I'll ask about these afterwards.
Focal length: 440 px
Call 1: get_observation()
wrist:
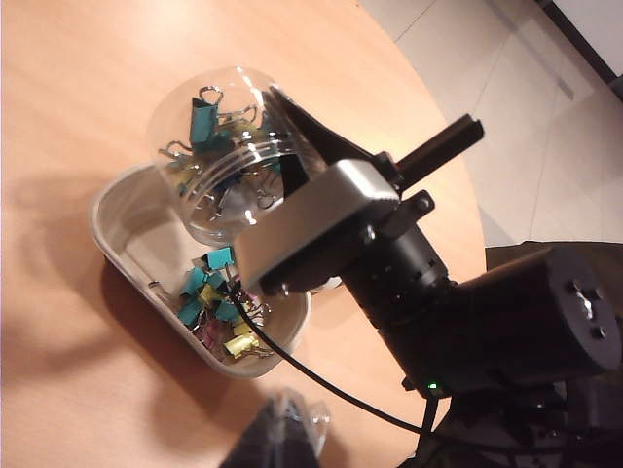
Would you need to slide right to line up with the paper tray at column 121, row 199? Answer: no
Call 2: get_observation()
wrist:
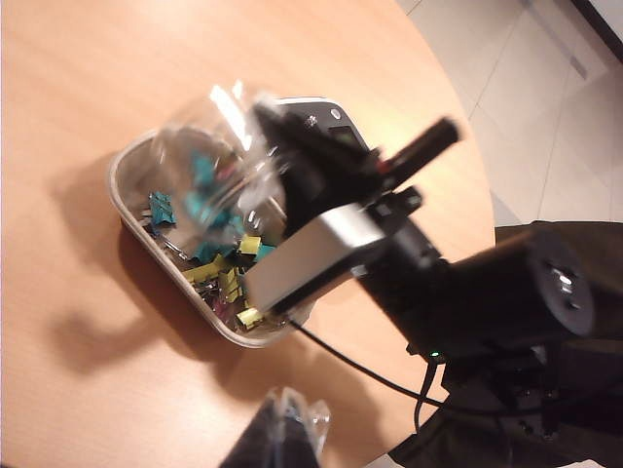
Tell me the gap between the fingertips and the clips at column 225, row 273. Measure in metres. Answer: 0.269 meters
